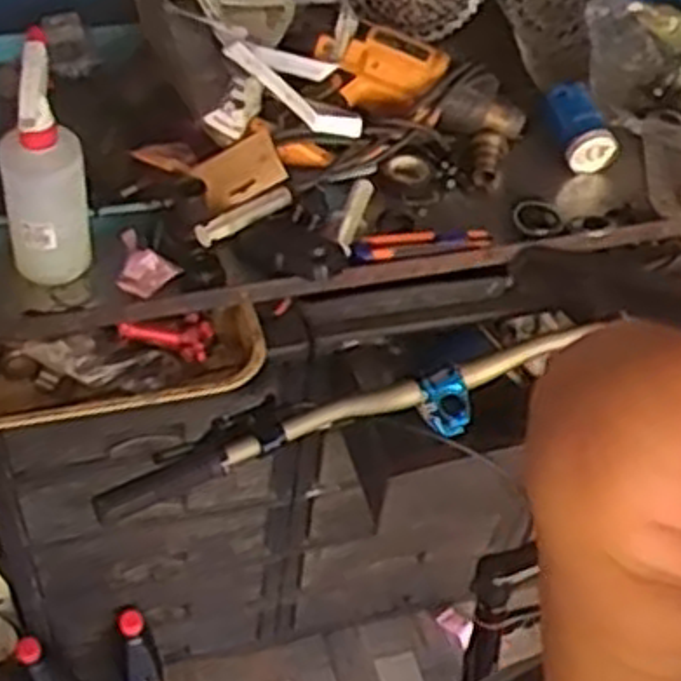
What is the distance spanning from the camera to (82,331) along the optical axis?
3.387ft

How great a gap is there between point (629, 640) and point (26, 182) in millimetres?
856

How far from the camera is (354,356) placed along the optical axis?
125.1 cm

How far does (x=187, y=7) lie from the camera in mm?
1161

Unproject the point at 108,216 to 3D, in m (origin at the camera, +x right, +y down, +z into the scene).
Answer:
(-0.230, -0.122, 1.052)

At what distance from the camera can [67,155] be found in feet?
2.993

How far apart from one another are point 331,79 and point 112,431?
443 millimetres

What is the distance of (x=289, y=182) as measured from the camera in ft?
3.522

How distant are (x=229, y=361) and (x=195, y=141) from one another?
227 mm

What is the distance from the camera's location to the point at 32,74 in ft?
2.768

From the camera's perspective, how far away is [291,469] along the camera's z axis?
1.351 m

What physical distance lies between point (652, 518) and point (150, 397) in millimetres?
959

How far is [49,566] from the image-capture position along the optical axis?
1348 mm

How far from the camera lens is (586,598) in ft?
0.409

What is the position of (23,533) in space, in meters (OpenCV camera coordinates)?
(-0.388, 0.237, 1.286)

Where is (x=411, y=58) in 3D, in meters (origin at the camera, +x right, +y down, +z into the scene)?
(0.075, -0.297, 1.138)

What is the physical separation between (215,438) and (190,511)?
0.319 meters

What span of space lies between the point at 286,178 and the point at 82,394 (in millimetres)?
294
